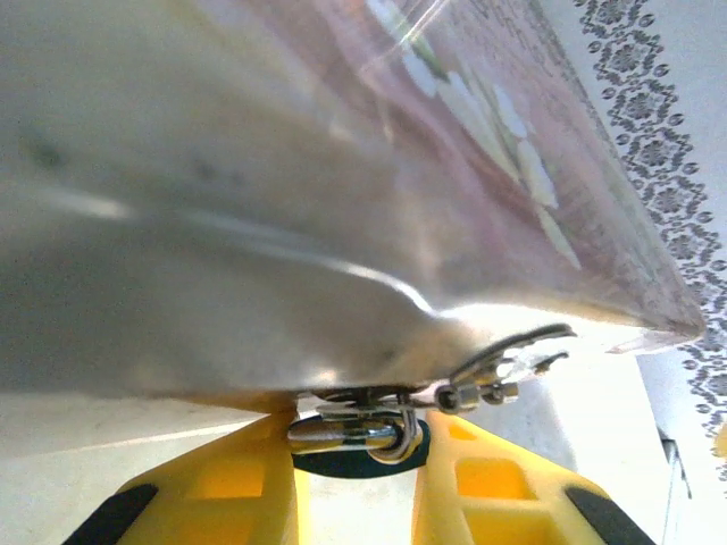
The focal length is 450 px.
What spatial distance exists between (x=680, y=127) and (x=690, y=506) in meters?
0.481

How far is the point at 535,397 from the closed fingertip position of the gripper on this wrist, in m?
0.253

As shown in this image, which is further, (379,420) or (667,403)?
(667,403)

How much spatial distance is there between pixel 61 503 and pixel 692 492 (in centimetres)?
75.1

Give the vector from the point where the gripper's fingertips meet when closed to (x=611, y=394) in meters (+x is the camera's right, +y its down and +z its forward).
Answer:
(0.251, 0.082, 0.342)

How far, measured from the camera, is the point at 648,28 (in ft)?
1.681

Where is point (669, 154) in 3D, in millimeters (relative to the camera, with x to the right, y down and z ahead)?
(373, -144, 525)

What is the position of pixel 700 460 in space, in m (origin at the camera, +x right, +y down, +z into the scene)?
(0.450, 0.241, 0.578)

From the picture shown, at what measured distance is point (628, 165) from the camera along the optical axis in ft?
1.814

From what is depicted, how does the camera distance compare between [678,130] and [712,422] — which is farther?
[712,422]

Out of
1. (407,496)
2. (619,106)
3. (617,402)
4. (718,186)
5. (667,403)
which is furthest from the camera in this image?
(667,403)

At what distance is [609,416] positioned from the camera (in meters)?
0.419

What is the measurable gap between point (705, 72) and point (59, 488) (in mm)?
659

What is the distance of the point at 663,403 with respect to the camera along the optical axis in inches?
23.13

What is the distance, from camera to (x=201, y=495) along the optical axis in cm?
6.1

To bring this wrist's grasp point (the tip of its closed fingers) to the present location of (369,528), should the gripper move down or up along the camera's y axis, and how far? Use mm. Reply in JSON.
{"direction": "down", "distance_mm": 65}

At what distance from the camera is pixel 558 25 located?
565 millimetres

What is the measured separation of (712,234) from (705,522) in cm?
38.7

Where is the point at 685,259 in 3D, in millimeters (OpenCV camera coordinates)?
(402, -21, 539)

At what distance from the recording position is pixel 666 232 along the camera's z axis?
544mm

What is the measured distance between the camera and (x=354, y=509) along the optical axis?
0.171 meters

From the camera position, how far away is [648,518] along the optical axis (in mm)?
437

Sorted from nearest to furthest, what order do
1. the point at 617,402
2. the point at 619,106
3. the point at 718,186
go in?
1. the point at 617,402
2. the point at 718,186
3. the point at 619,106

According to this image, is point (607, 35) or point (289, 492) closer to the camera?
point (289, 492)

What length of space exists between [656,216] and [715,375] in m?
0.210

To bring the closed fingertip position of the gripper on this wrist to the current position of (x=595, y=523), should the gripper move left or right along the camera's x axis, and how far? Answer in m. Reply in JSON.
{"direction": "right", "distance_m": 0.029}

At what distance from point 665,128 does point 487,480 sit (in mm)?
606
